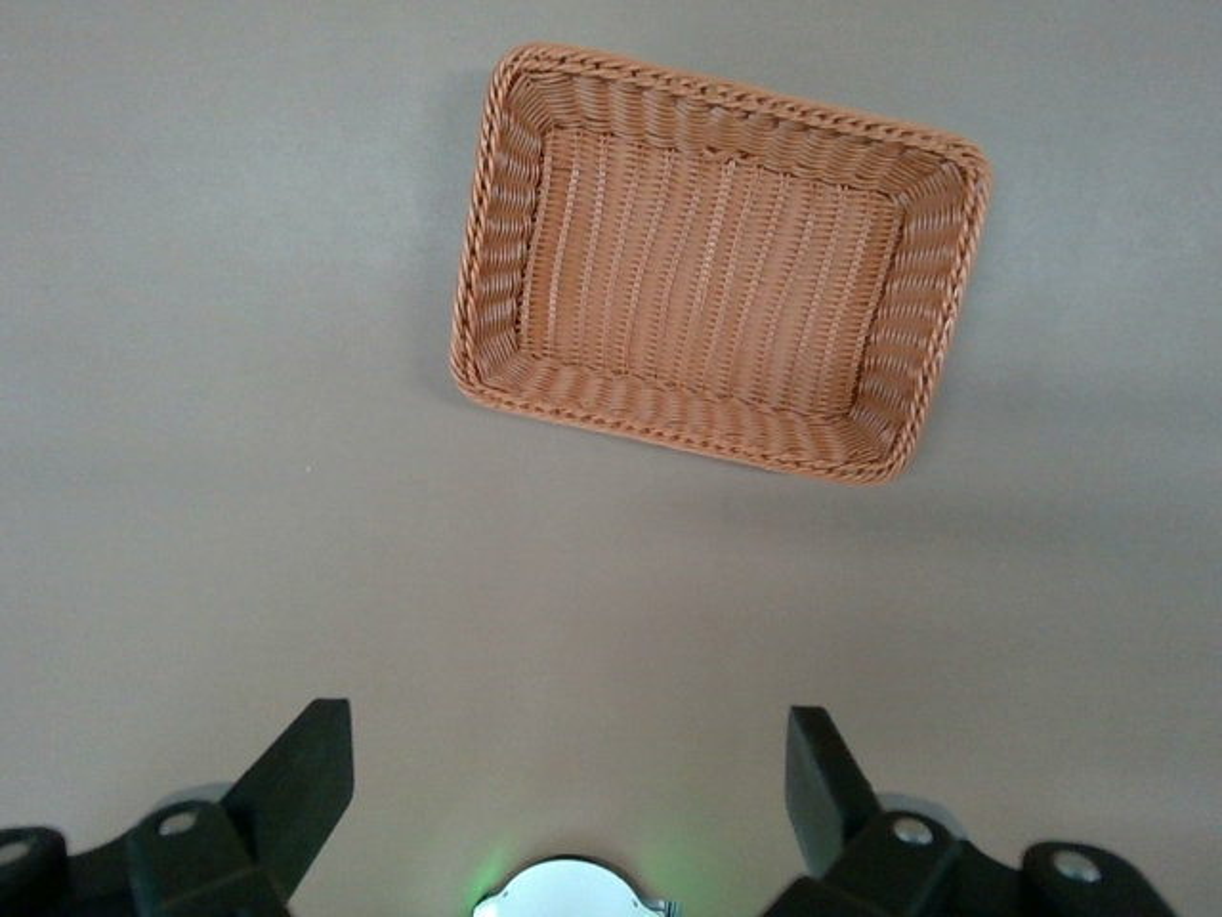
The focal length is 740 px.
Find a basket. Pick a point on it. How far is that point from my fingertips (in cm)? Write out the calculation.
Where the fingertips would meet: at (570, 746), depth ≈ 16.4 cm
Basket: at (715, 268), depth ≈ 57.0 cm
Forward = object depth − fingertip depth = 57.0 − 16.4 = 40.6 cm
Right of the fingertips ≈ 8.6 cm
Down from the fingertips ≈ -21.5 cm
Total distance = √(forward² + right² + down²) = √(40.6² + 8.6² + (-21.5)²) = 46.7 cm
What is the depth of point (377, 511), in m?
0.625
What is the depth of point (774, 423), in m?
0.581
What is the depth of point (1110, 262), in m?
0.561
